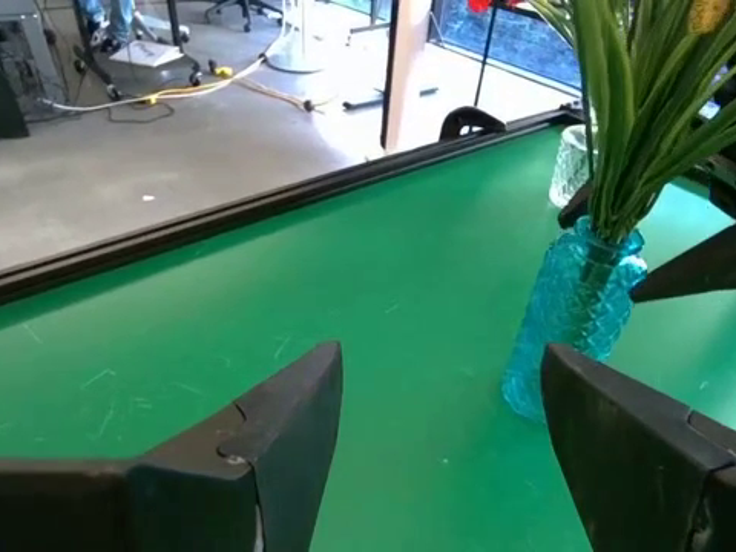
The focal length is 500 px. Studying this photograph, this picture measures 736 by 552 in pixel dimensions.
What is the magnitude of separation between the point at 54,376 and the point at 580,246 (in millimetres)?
323

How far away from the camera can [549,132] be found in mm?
714

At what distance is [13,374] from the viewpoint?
315mm

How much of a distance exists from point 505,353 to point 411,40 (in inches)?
82.69

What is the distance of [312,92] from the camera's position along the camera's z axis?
10.370 feet

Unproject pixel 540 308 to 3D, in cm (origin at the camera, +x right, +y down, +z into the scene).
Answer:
(10.0, 1.9, 28.4)

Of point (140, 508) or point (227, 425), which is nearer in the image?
point (140, 508)

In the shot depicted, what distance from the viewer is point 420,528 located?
0.262 meters

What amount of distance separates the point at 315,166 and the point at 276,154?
21.7 cm

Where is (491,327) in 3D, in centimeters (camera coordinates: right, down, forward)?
(9.7, 4.0, 38.8)

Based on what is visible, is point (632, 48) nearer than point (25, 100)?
Yes

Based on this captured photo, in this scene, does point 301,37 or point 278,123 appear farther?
point 301,37

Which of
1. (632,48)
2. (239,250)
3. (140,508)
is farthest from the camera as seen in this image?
(239,250)

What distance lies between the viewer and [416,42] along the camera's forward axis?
2179mm

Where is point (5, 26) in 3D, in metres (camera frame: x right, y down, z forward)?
(-1.763, -1.212, 2.458)

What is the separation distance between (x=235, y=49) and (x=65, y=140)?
1.671 meters

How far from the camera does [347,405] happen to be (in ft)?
1.048

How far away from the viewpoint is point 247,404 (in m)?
0.078

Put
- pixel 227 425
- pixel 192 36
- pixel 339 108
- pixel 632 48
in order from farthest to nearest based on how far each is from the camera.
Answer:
1. pixel 192 36
2. pixel 339 108
3. pixel 632 48
4. pixel 227 425

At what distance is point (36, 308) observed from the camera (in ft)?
1.180

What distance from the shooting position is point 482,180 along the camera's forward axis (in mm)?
578

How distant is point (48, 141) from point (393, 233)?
2.469 metres

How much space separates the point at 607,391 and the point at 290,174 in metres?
2.333
